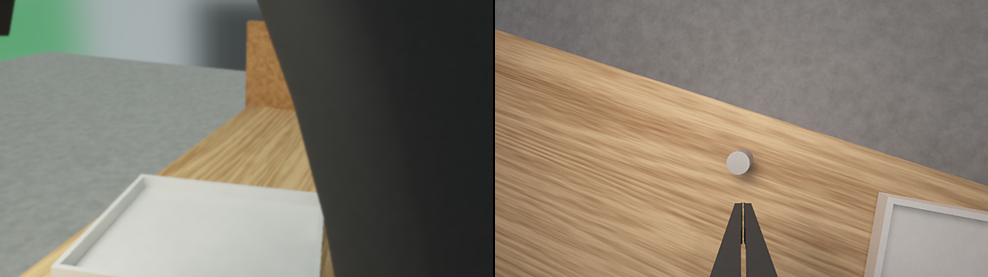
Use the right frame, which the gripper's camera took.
the surface at (852, 24) to the cylinder at pixel (740, 161) depth separation:
0.76 m
direct distance the cylinder at pixel (740, 161)–the surface at (703, 53):
0.98 m
Distance (the surface at (852, 24), the surface at (872, 251)):
1.04 m
farther from lens, the surface at (632, 90) or the surface at (703, 53):
the surface at (703, 53)
the surface at (616, 248) camera distance:
0.33 m
the surface at (872, 251) observed depth:
0.27 m
